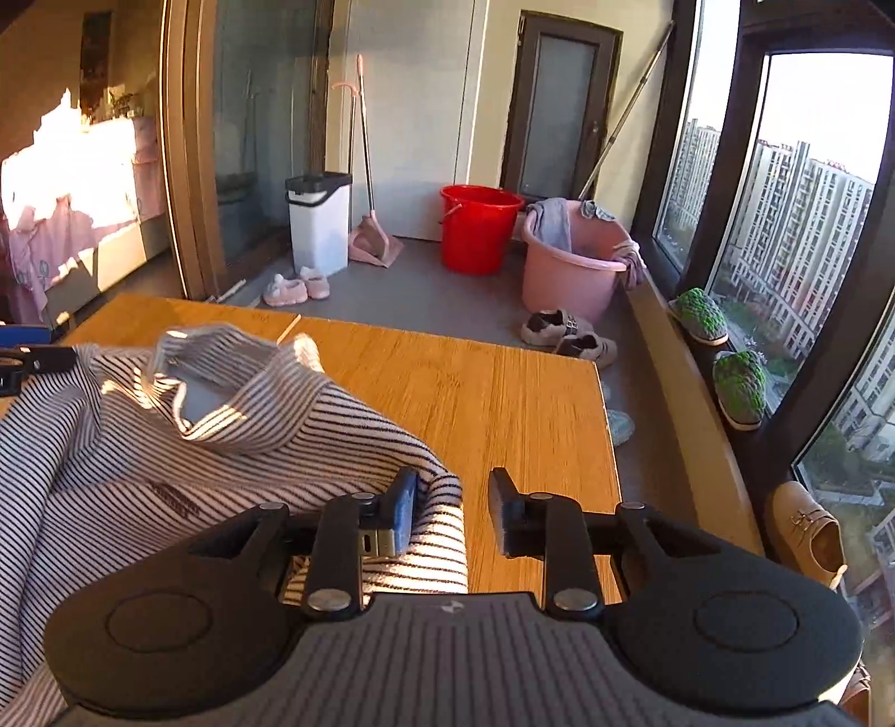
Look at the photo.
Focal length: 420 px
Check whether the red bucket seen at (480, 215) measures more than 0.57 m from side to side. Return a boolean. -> False
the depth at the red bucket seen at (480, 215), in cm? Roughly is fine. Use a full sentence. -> Along the camera's viewing axis, the red bucket seen at (480, 215) is 146 cm out.
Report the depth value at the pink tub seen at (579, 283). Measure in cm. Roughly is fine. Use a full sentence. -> The pink tub seen at (579, 283) has a depth from the camera of 128 cm.
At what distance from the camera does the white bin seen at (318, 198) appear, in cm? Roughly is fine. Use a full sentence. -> From the lens, the white bin seen at (318, 198) is about 129 cm away.
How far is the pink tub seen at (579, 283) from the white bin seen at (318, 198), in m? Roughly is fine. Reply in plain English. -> Straight-line distance, the pink tub seen at (579, 283) to the white bin seen at (318, 198): 0.93 m.
